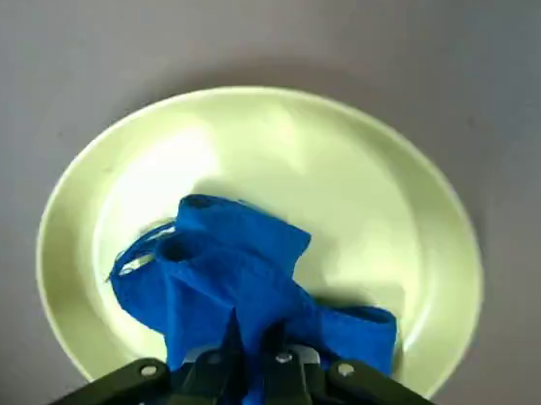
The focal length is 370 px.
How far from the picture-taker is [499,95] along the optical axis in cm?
13.6

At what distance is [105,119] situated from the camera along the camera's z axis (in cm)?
15.0

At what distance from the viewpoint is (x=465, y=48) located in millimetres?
131

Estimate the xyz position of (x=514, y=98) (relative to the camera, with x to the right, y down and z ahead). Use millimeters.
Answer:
(92, -39, 136)

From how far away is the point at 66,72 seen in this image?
0.14 metres

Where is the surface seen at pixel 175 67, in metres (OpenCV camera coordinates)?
(-0.035, -0.051, 0.140)

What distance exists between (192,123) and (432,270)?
118mm

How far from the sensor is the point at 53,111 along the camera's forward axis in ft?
0.49

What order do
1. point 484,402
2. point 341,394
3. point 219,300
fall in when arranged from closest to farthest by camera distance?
point 341,394 → point 219,300 → point 484,402

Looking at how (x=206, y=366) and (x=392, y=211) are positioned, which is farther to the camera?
(x=392, y=211)

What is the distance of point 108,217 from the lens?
164 mm

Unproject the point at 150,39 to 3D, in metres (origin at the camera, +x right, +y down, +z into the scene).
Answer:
(-0.044, -0.060, 0.137)

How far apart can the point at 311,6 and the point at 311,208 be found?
76 mm

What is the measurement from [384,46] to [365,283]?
9.9 cm

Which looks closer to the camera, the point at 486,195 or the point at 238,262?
the point at 238,262

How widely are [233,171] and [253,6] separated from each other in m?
0.06

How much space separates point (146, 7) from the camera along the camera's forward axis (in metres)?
0.13

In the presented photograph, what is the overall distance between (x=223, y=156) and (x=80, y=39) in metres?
0.07

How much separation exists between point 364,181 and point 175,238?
7.7 centimetres

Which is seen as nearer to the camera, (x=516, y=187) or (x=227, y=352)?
(x=227, y=352)

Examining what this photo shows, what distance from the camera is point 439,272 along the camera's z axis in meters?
0.16

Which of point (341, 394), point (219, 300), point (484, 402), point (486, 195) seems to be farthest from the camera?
point (484, 402)

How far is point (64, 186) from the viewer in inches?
5.73
